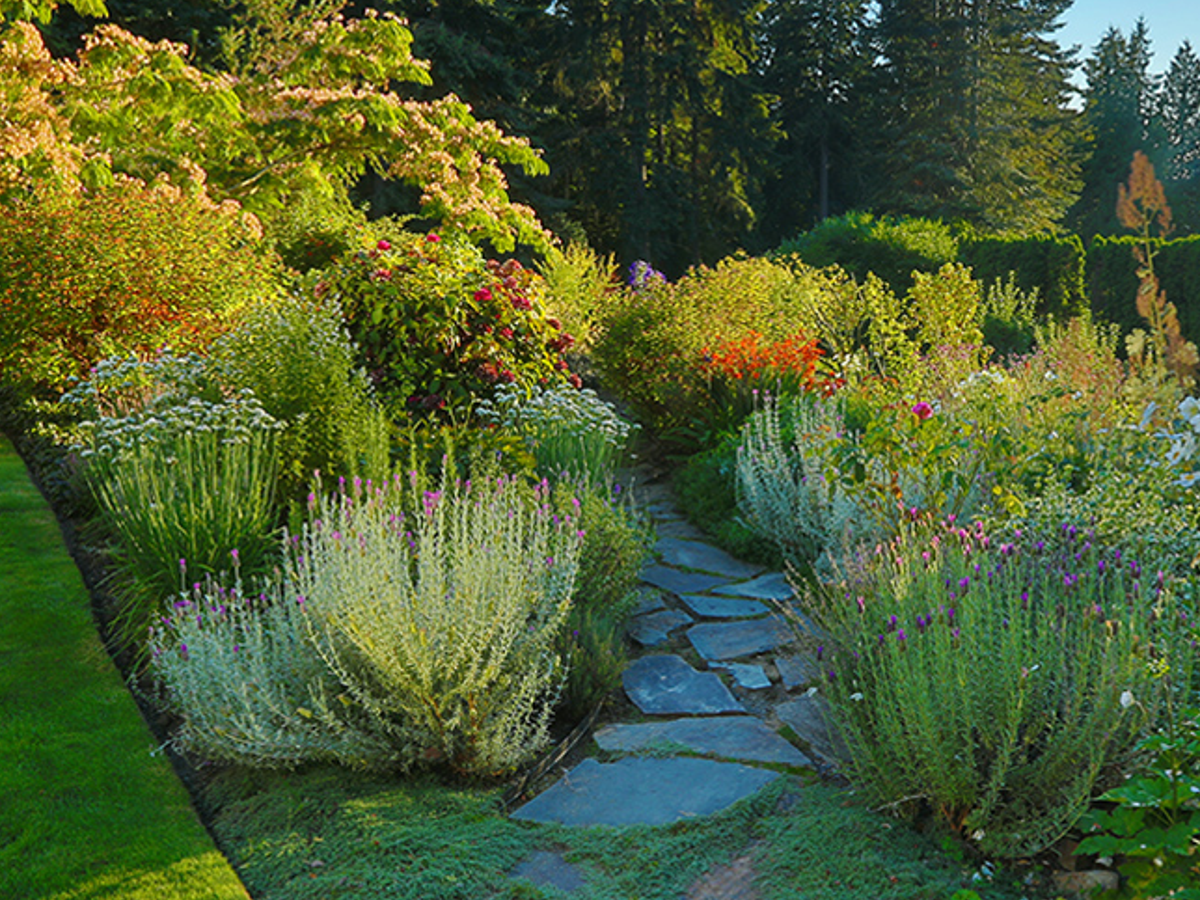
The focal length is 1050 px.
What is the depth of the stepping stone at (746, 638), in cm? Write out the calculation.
Edge pixels: (692, 644), (793, 635)
Real size ≈ 38.8 cm
Apparent size = √((793 − 692)² + (644 − 635)²) = 101 px
Distance = focal length × real size ÷ apparent size = 1050 × 38.8 ÷ 101 = 403.4 cm
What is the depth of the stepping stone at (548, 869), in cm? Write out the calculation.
Edge pixels: (515, 866), (585, 881)
Real size ≈ 16.8 cm
Apparent size = √((585 − 515)² + (881 − 866)²) = 72 px
Distance = focal length × real size ÷ apparent size = 1050 × 16.8 ÷ 72 = 245.0 cm
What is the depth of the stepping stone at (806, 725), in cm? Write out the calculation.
Edge pixels: (807, 694), (831, 757)
Real size ≈ 20.9 cm
Apparent size = √((831 − 807)² + (757 − 694)²) = 67 px
Distance = focal length × real size ÷ apparent size = 1050 × 20.9 ÷ 67 = 327.5 cm
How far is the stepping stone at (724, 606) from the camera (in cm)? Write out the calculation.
Edge pixels: (685, 605), (768, 610)
Real size ≈ 34.7 cm
Apparent size = √((768 − 685)² + (610 − 605)²) = 83 px
Distance = focal length × real size ÷ apparent size = 1050 × 34.7 ÷ 83 = 439.0 cm
